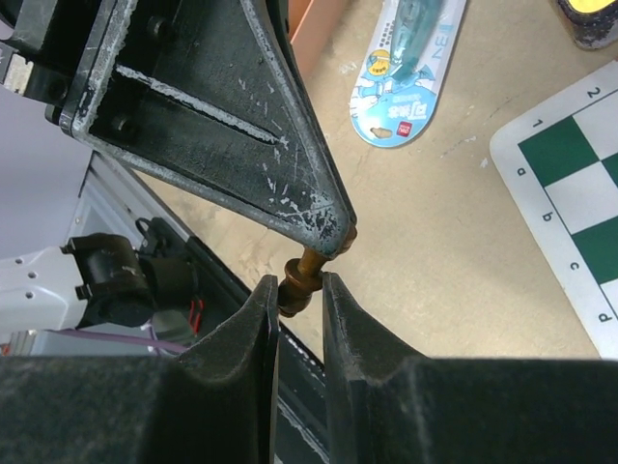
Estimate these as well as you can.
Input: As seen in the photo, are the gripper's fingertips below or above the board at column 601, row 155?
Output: below
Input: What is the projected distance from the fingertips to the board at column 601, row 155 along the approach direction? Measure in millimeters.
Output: 133
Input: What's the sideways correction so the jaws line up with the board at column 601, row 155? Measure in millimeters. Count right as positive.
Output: 197
